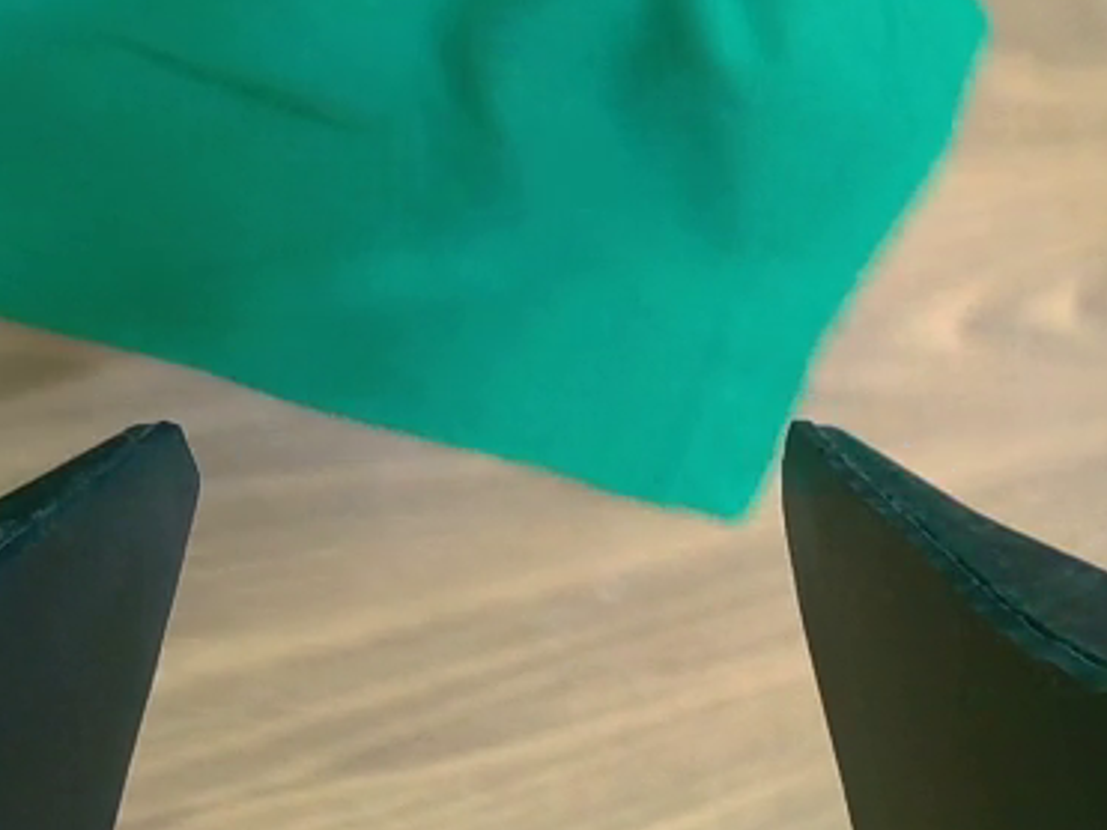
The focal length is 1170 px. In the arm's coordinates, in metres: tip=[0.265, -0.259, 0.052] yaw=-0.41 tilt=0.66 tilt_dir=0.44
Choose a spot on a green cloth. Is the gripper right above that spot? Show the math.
Green cloth: pixel (392, 7)
Where the gripper would land: (380, 340)
Gap right in the image ≈ 0.004 m
Gap up in the image ≈ 0.050 m
Image right, in the arm's axes = (cos(yaw), sin(yaw)) = (cos(-0.41), sin(-0.41)) = (0.917, -0.399)
Image up, in the arm's axes = (-sin(yaw), cos(yaw)) = (0.399, 0.917)
Move = gap right × image right + gap up × image up = 0.004 × (0.917, -0.399) + 0.050 × (0.399, 0.917) = (0.024, 0.044) m
Goal = tip + move = (0.265, -0.259) + (0.024, 0.044) = (0.289, -0.215) m
Distance to move = √(0.024² + 0.044²) = 0.050 m
Lined up (within 0.02 m)? 0.050 ≥ 0.02, so no
